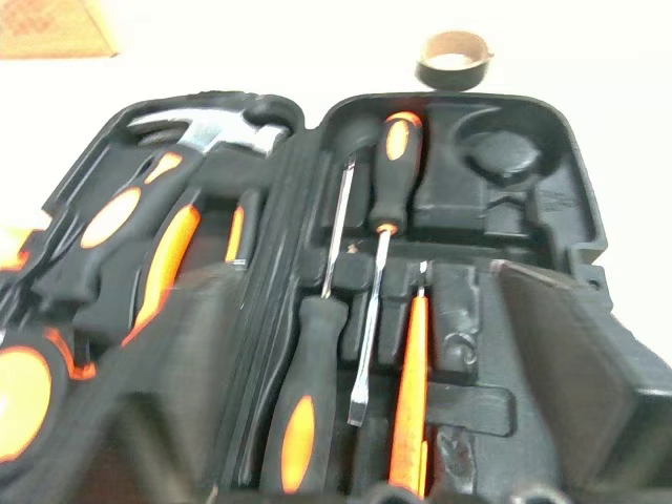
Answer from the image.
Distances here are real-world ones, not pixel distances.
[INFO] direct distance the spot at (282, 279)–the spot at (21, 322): 0.125 m
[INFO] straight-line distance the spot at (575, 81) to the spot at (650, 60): 0.053 m
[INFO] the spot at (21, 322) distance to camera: 0.191 m
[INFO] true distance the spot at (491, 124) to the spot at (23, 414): 0.257 m
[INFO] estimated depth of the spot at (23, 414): 0.154 m
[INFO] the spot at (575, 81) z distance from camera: 0.273 m
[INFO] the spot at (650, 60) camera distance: 0.275 m
